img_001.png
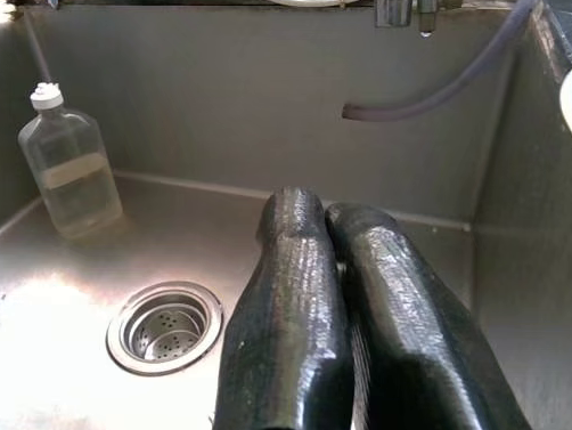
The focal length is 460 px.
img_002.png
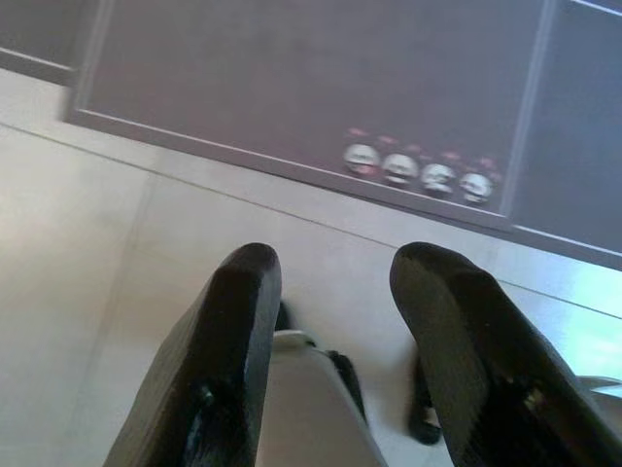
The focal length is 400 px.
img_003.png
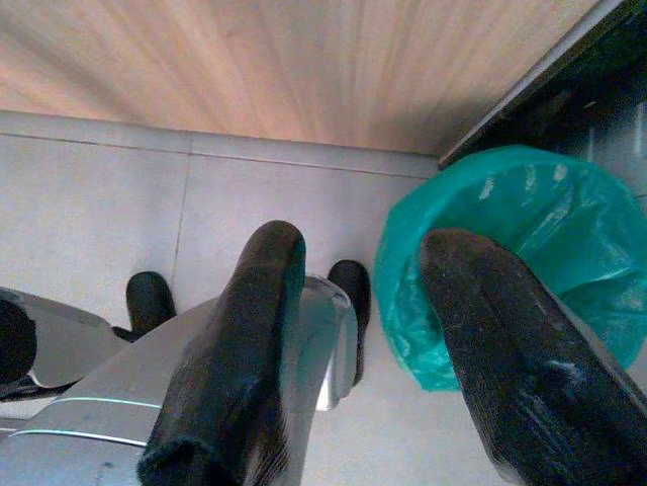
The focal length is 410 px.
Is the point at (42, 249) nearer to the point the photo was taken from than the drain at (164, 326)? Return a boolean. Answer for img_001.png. False
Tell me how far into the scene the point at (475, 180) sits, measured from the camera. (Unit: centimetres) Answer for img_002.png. It's about 65.4 centimeters away.
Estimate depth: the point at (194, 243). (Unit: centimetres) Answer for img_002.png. 63.9 centimeters.
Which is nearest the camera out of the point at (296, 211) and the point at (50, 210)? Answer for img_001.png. Pretty sure it's the point at (296, 211).
